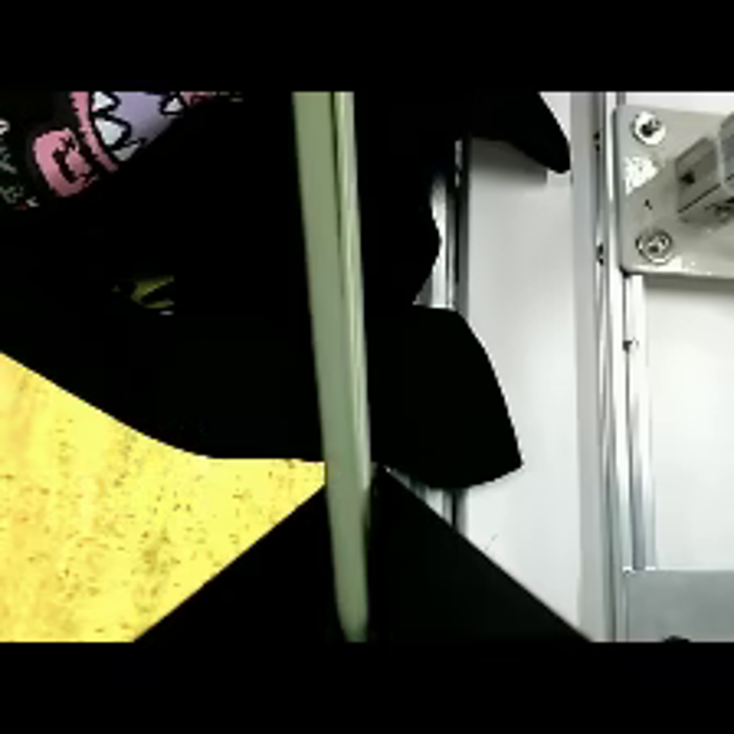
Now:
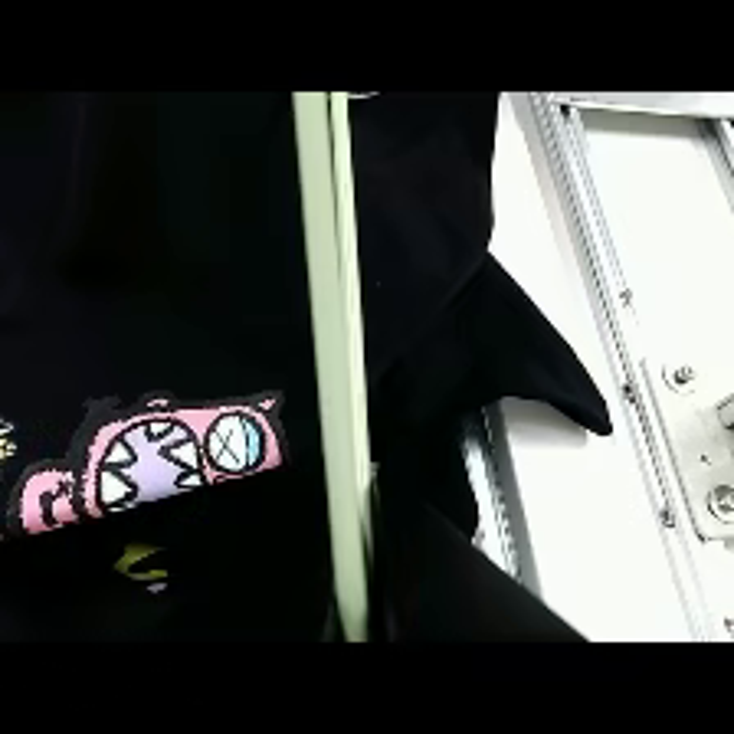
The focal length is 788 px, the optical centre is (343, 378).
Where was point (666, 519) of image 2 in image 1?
[600, 254]
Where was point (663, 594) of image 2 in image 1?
[579, 316]
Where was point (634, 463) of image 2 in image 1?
[585, 204]
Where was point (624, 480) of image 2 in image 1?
[571, 217]
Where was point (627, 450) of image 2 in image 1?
[583, 192]
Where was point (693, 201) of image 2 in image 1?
out of view
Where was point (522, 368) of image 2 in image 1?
[491, 101]
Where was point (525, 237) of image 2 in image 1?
out of view
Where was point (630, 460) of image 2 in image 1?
[582, 201]
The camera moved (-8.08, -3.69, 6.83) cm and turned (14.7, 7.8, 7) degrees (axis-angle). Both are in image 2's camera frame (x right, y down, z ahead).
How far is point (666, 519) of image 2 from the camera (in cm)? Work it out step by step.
Match in image 1: (600, 254)
Lens distortion: small
Corrected for the turn = (600, 254) rotated by (-14.7, -7.8, -7) degrees = (479, 435)
Disparity in x = 479 − 666 = -187 px
Pixels from centre = 479 − 343 = 136 px
Depth = (focal length × move right − pixels from centre × move ahead) / disparity = (788 × (-8.08) − 136 × 6.83) / (-187) = (-6367.04 − 928.88) / (-187) = -7295.92 / (-187) = 39.0 cm
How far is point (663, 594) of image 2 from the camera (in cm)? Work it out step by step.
Match in image 1: (579, 316)
Lens distortion: small
Corrected for the turn = (579, 316) rotated by (-14.7, -7.8, -7) degrees = (470, 497)
Disparity in x = 470 − 663 = -193 px
Pixels from centre = 470 − 343 = 127 px
Depth = (focal length × move right − pixels from centre × move ahead) / disparity = (788 × (-8.08) − 127 × 6.83) / (-193) = (-6367.04 − 867.41) / (-193) = -7234.45 / (-193) = 37.5 cm
